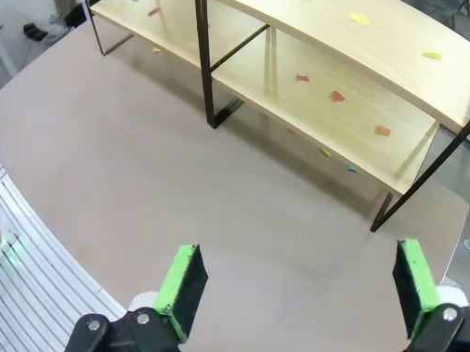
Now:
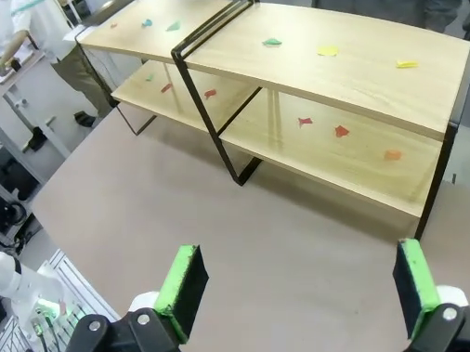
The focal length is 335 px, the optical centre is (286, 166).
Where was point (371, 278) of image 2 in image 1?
[336, 243]
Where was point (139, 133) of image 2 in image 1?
[107, 54]
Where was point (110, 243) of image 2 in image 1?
[63, 170]
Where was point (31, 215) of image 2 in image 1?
out of view
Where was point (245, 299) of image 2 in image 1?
[209, 247]
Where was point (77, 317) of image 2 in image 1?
[13, 247]
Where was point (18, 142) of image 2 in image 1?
out of view
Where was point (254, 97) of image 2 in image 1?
[250, 41]
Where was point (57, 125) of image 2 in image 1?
[4, 35]
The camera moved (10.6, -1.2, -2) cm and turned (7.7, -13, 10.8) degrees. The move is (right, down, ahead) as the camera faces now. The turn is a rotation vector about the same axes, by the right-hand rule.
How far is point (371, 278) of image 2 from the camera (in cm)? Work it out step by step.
Same point in image 1: (336, 243)
Lens distortion: too large to triangulate
Estimated depth ≈ 57.7 cm
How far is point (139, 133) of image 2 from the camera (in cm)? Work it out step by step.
Same point in image 1: (107, 54)
Lens distortion: too large to triangulate
Estimated depth ≈ 93.6 cm
